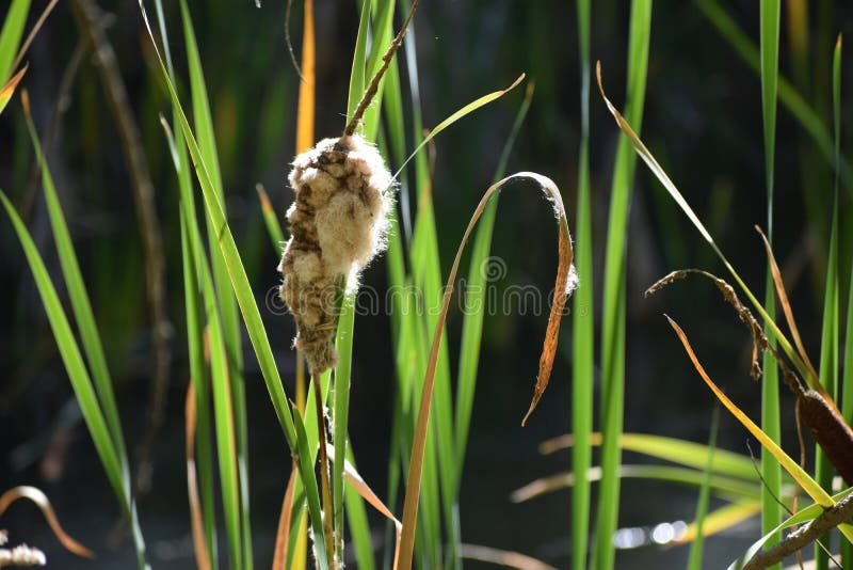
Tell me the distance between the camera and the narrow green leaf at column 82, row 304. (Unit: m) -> about 1.011 m
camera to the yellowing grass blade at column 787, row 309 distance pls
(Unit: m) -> about 0.928 m
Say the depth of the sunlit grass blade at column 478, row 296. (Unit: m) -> about 1.021 m
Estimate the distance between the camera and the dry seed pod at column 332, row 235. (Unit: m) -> about 0.789 m
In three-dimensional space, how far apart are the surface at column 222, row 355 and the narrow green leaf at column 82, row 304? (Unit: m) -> about 0.135 m
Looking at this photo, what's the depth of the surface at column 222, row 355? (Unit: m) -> about 0.947 m
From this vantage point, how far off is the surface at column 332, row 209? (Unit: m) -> about 0.794 m
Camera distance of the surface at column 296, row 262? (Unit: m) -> about 0.804 m
